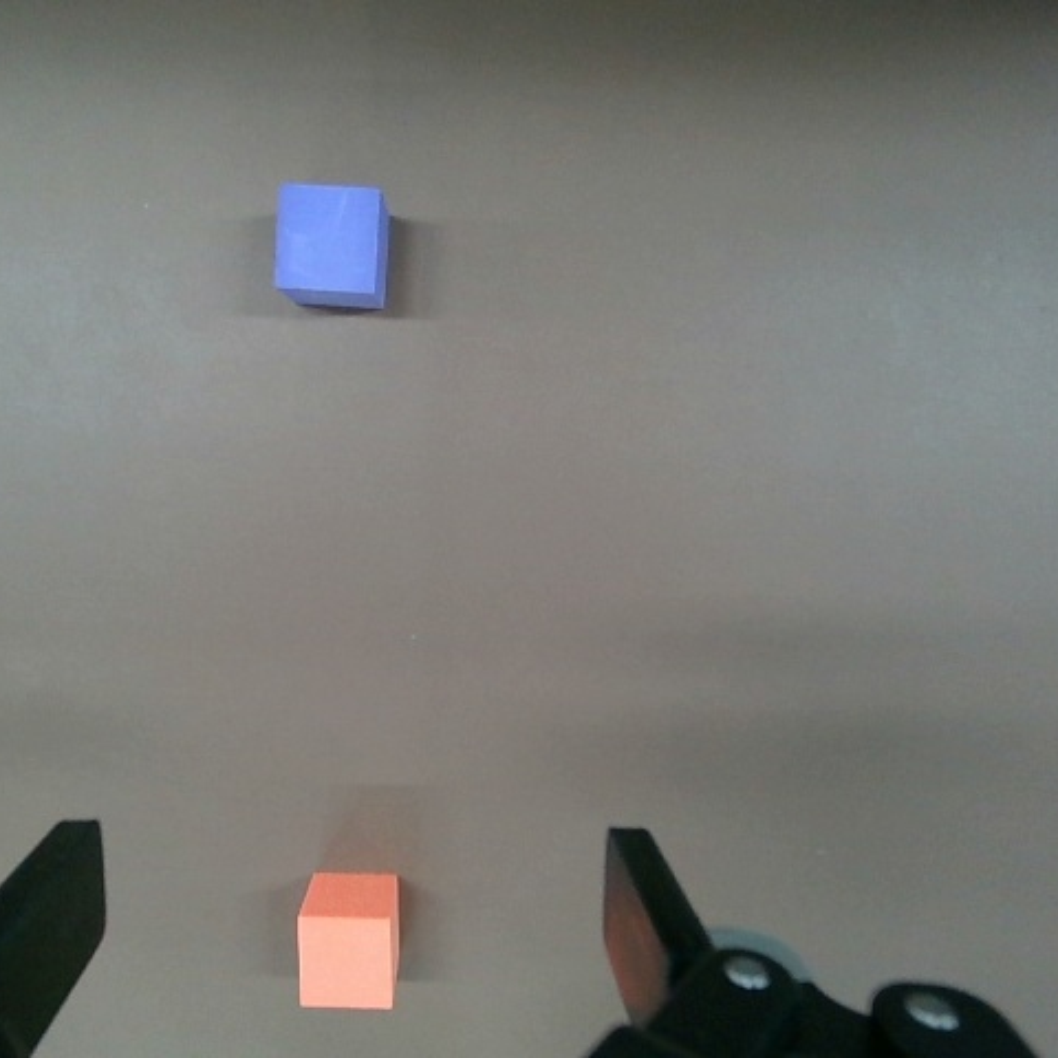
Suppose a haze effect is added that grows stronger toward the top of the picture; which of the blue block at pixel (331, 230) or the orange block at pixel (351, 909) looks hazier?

the blue block

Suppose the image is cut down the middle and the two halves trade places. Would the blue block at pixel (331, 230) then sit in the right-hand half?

yes

